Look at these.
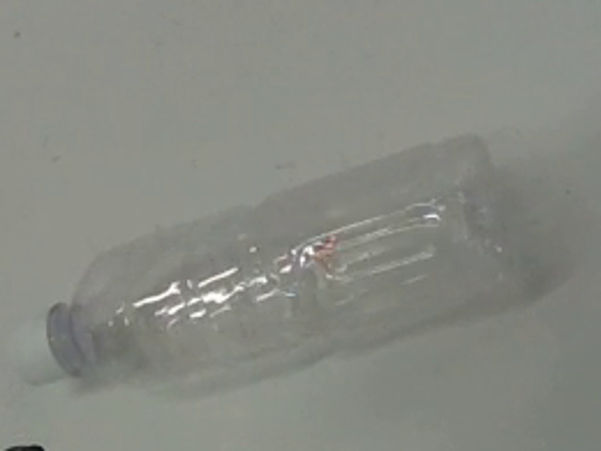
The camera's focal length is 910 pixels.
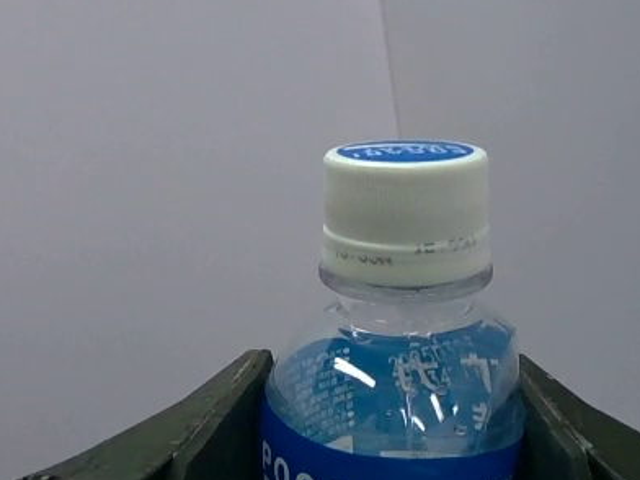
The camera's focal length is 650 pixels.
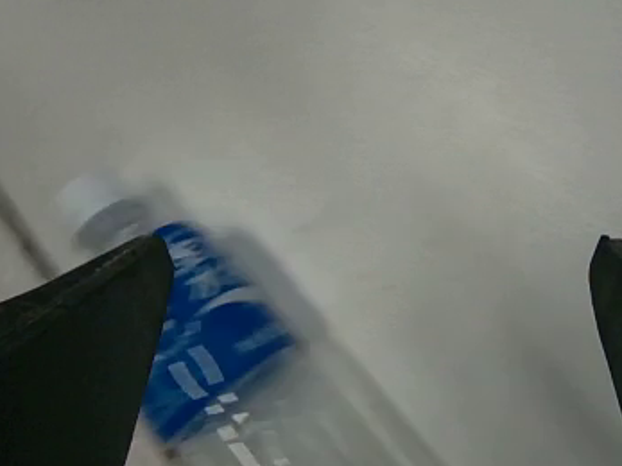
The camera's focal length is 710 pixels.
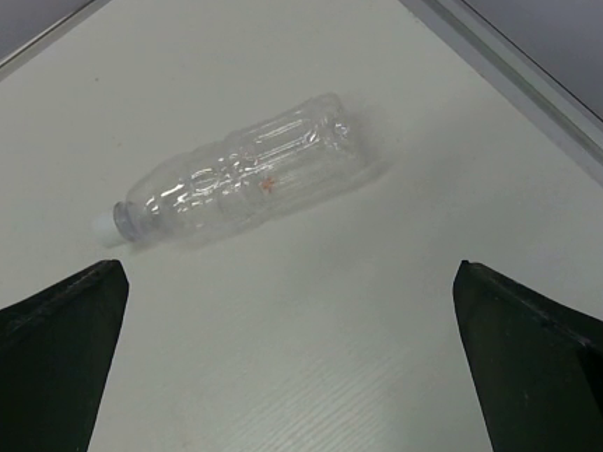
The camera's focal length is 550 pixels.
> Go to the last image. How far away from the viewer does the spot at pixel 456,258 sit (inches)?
15.1
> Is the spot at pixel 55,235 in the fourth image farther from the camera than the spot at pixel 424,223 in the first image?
Yes.
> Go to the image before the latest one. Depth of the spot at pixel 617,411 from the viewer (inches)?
11.3
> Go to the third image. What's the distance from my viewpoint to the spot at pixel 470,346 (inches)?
12.0
